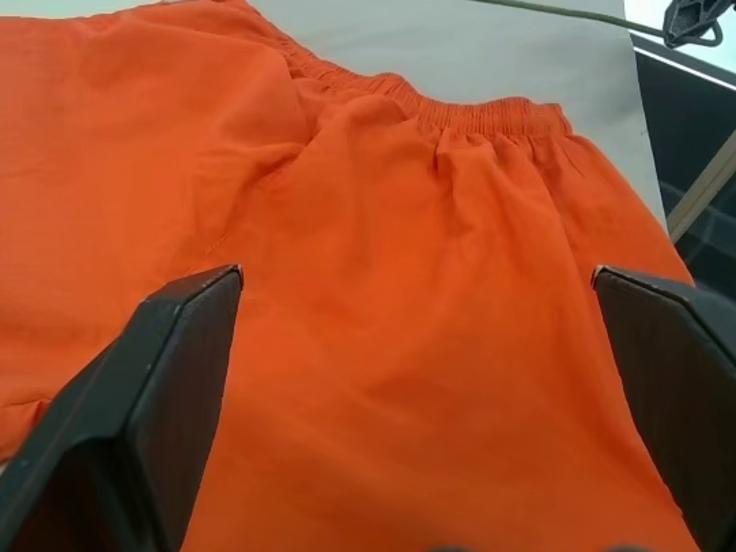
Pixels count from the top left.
Q: Taking depth into account, what's the distance between pixel (397, 196) and pixel (147, 384), in mm?
A: 230 millimeters
Q: What's the range from the camera to pixel (101, 37), in mm?
A: 317 millimeters
Q: Which one is closer to the lens, pixel (161, 317) or pixel (397, 196), in this image?
A: pixel (161, 317)
Q: What depth would a depth sensor at the camera report for pixel (68, 298), in mm?
A: 217 millimeters
Q: From where this photo was taken, how far away is pixel (22, 106), in mm?
A: 287 millimeters
